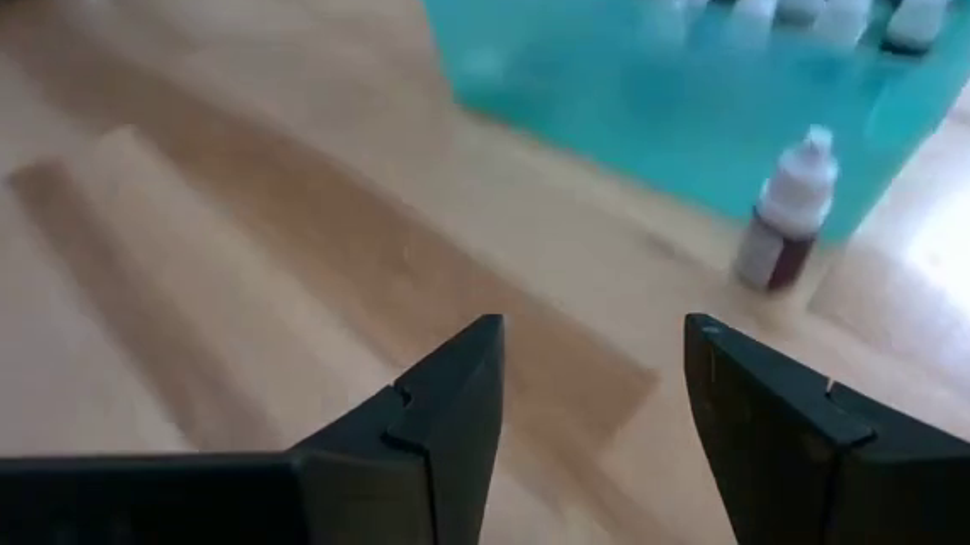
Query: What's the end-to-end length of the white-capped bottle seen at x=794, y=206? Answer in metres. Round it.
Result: Probably 0.05m.
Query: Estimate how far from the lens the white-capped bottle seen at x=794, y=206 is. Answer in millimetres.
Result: Roughly 143mm.
